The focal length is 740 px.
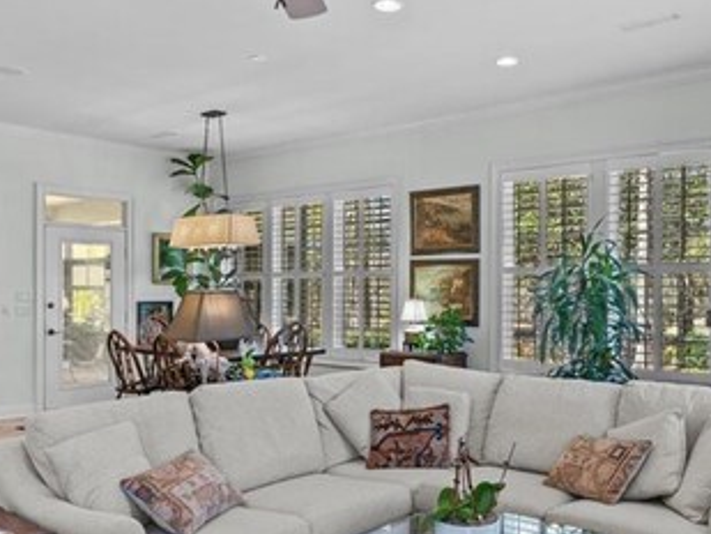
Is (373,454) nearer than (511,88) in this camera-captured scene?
Yes

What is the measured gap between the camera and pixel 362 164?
25.4 ft

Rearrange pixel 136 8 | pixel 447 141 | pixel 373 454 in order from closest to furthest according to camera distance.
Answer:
pixel 373 454 → pixel 136 8 → pixel 447 141

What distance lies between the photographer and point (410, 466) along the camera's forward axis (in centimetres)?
370

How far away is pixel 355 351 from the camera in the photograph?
7.74 m

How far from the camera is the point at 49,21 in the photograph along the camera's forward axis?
4.82 metres

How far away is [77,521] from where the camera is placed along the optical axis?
250 centimetres

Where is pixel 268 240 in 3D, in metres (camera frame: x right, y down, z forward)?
(-0.96, -0.29, 8.69)

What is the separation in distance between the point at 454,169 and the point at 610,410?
12.4 ft

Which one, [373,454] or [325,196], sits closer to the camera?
[373,454]

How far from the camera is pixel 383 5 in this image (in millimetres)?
4295

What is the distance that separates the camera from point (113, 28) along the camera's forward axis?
16.1 ft

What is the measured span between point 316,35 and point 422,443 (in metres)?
2.70

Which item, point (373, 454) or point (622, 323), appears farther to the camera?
point (622, 323)

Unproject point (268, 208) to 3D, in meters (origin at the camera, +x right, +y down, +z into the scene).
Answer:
(-0.96, -0.66, 8.71)

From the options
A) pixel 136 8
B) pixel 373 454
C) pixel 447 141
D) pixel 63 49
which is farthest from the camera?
pixel 447 141

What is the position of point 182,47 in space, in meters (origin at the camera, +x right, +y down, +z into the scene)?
(-1.13, -1.46, 5.22)

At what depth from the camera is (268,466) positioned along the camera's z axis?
3.48m

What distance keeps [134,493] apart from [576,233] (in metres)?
4.23

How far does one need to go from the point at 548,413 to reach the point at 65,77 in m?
4.51

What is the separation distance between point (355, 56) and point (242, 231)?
5.24 feet

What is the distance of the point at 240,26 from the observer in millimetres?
4763

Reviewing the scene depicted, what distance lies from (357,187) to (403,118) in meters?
1.01
